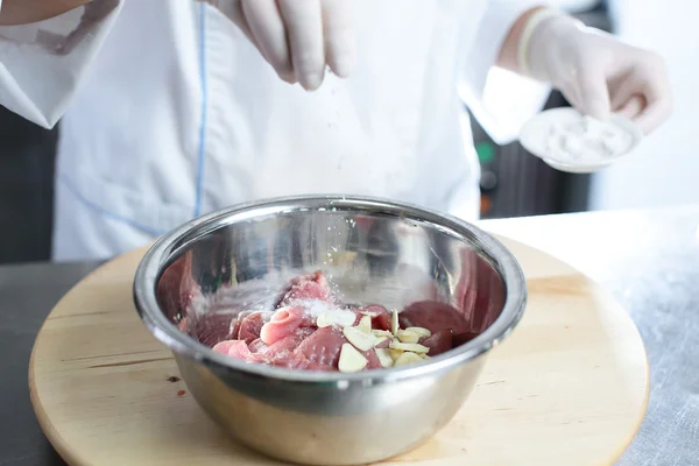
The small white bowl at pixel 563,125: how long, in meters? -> 0.096 metres.
